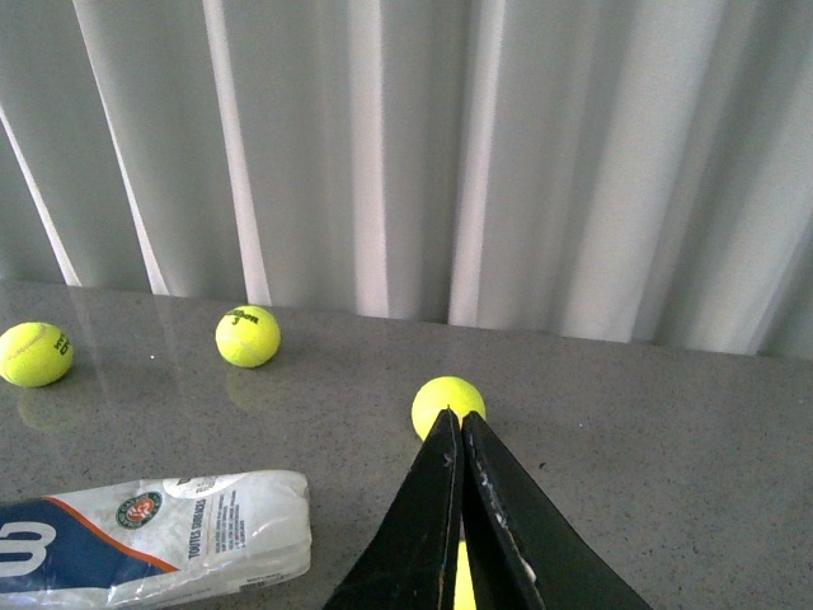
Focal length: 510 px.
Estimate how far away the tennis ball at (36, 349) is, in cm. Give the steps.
Physical span ≈ 6.6 cm
Edge pixels: (36, 323), (36, 386)
Span in the image = 386 − 323 = 63 px
Distance from the camera = focal length × physical span ÷ span in the image = 510 × 6.6 ÷ 63 = 53.4 cm
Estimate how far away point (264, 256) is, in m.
0.648
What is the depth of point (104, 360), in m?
0.580
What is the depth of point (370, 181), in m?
0.584
